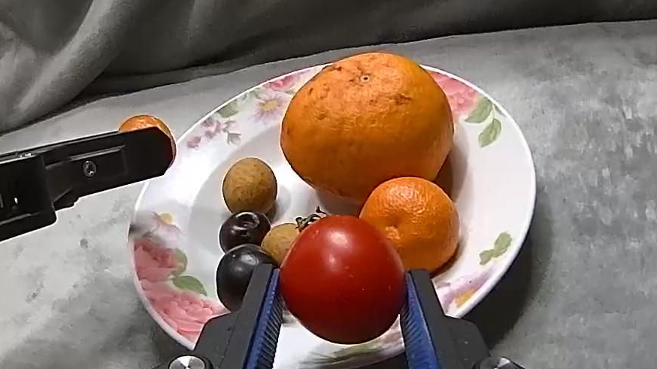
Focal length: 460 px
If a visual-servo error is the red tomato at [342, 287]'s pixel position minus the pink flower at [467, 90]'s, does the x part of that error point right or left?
Left.
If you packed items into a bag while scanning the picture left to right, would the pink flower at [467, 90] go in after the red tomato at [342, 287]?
Yes.
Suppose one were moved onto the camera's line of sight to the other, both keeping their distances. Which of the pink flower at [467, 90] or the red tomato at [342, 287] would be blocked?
The pink flower.
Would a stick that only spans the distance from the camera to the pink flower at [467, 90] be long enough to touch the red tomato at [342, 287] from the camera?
Yes.
